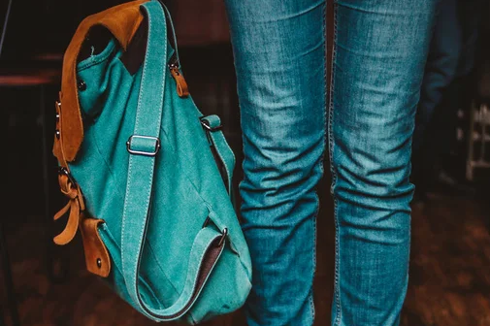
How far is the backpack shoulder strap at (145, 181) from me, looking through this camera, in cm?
166.8 centimeters.
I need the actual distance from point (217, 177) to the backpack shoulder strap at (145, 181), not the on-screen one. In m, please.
0.111 meters.
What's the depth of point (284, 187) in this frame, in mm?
1733 millimeters.
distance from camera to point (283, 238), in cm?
176.4 centimeters.
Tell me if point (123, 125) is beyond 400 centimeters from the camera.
No.
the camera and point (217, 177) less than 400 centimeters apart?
Yes.
